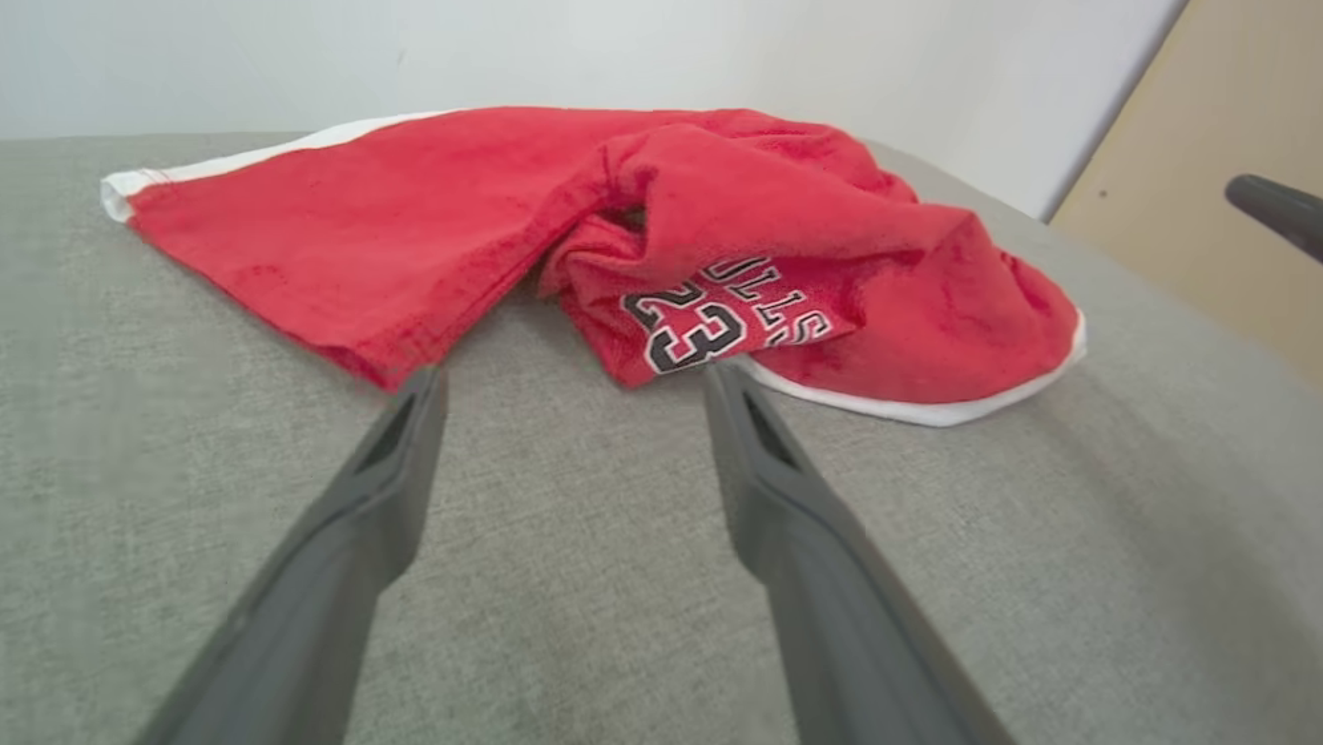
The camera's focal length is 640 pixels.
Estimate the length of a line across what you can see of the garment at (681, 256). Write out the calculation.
Actual size ≈ 35.0 cm
Endpoints: (117, 219), (1049, 281)
Size in the image = √((1049 − 117)² + (281 − 219)²) = 934 px
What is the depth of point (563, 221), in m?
0.199
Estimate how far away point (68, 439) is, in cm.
15.0
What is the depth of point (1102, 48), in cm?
92.4
